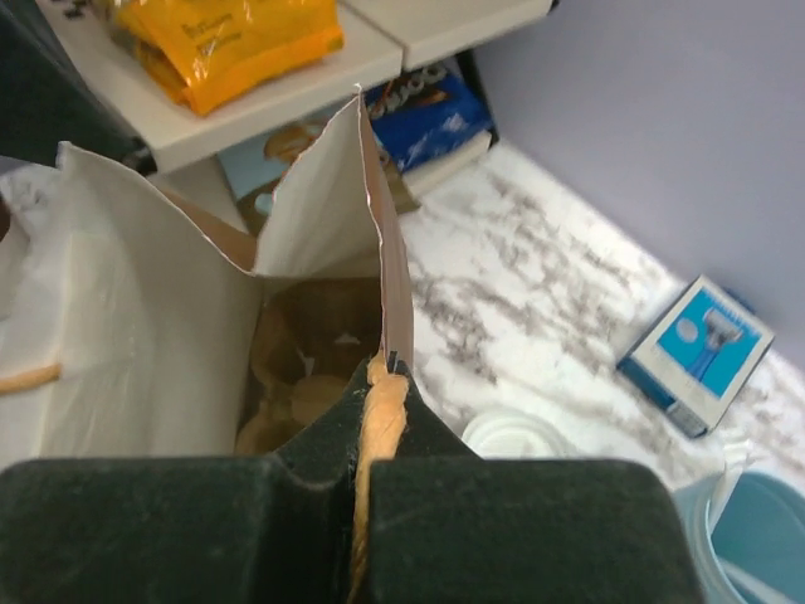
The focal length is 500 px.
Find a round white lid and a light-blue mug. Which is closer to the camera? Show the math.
Round white lid: pixel (501, 433), depth ≈ 46.1 cm
Light-blue mug: pixel (759, 535), depth ≈ 38.4 cm
Compare the depths: 38.4 < 46.1
Closer to the camera: light-blue mug
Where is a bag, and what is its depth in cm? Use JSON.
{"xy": [141, 292], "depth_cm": 17.1}
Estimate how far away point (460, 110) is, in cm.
62.7
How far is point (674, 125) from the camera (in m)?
0.582
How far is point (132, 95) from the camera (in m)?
0.323
